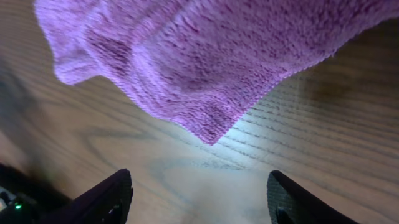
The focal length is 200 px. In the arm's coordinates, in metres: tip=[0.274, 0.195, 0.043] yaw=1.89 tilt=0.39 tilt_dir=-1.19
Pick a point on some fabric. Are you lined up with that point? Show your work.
Fabric: at (211, 118)
Going straight down, the gripper lands at: (226, 131)
Gap right in the picture ≈ -0.011 m
Gap up in the picture ≈ 0.009 m
Picture right, in the arm's axes = (cos(yaw), sin(yaw)) = (cos(1.89), sin(1.89)) = (-0.314, 0.949)
Picture up, in the arm's axes = (-sin(yaw), cos(yaw)) = (-0.949, -0.314)
Move = gap right × picture right + gap up × picture up = -0.011 × (-0.314, 0.949) + 0.009 × (-0.949, -0.314) = (-0.005, -0.013) m
New position = tip + move = (0.274, 0.195) + (-0.005, -0.013) = (0.269, 0.182) m
Length of the move = √((-0.005)² + (-0.013)²) = 0.014 m
Lined up (within 0.02 m)? 0.014 < 0.02, so yes
